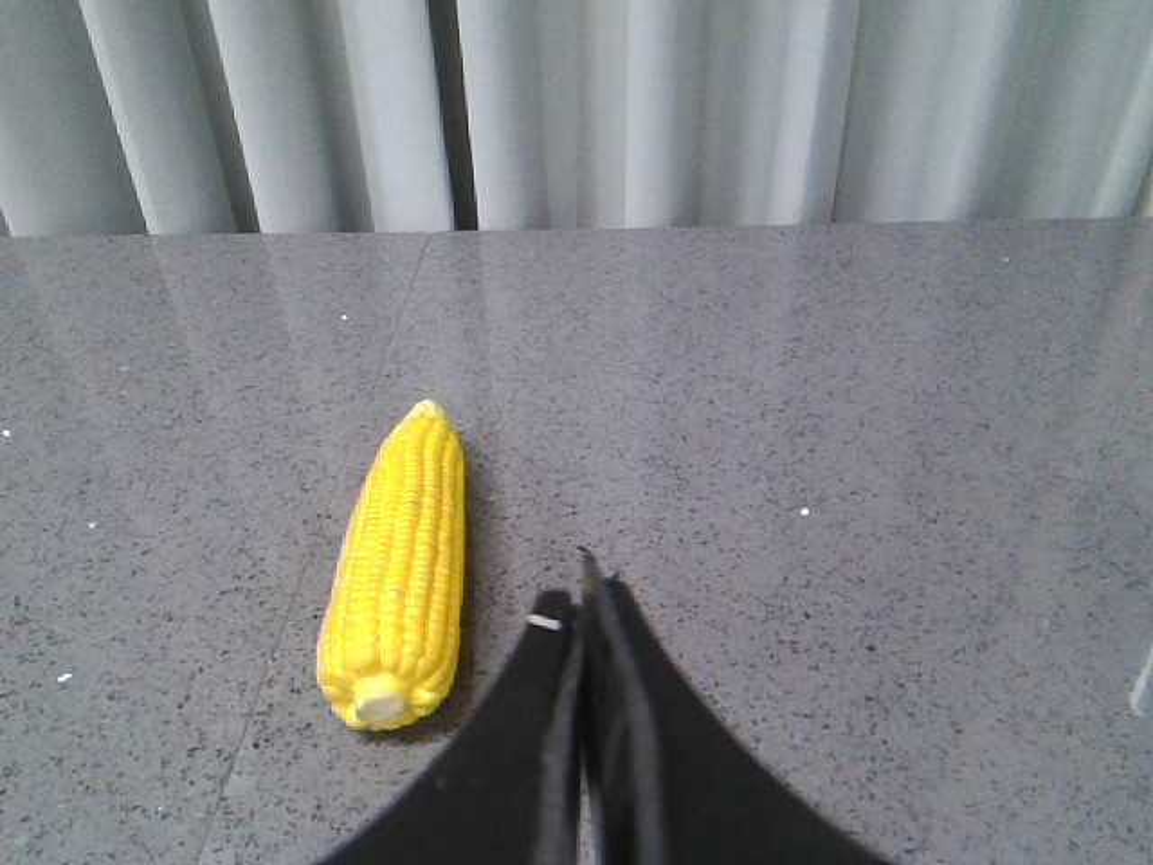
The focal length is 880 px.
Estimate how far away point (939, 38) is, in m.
0.631
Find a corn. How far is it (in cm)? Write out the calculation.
Location: (390, 631)
Endpoints: (339, 561), (461, 569)
Apparent span = √((461 − 339)² + (569 − 561)²) = 122 px
Physical span ≈ 4.6 cm
Distance = focal length × physical span / apparent span = 880 × 4.6 / 122 = 33.2 cm
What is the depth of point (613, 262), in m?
0.643
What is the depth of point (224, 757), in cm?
31.7
